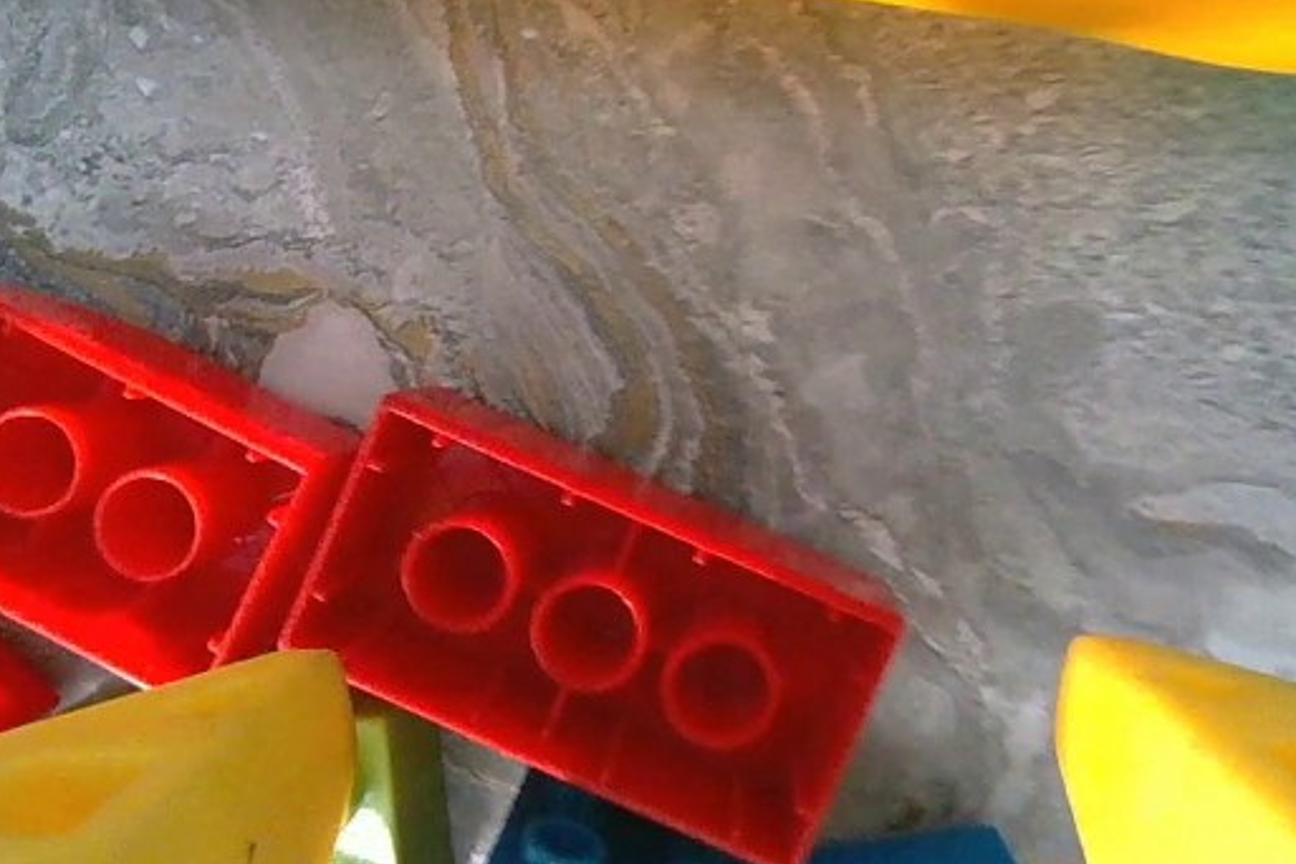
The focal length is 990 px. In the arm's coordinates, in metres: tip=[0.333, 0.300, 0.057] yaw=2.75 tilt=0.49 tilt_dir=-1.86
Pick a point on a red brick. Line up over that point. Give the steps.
Red brick: pixel (602, 635)
Going straight down, the gripper lands at: (715, 641)
Error right in the image ≈ -0.014 m
Error up in the image ≈ 0.000 m
Image right, in the arm's axes = (cos(yaw), sin(yaw)) = (cos(2.75), sin(2.75)) = (-0.924, 0.382)
Image up, in the arm's axes = (-sin(yaw), cos(yaw)) = (-0.382, -0.924)
Move = error right × image right + error up × image up = -0.014 × (-0.924, 0.382) + 0.000 × (-0.382, -0.924) = (0.013, -0.005) m
New position = tip + move = (0.333, 0.300) + (0.013, -0.005) = (0.346, 0.295) m
Distance to move = √(0.013² + (-0.005)²) = 0.014 m
Lined up before the move (within 0.02 m)? 0.014 < 0.02, so yes
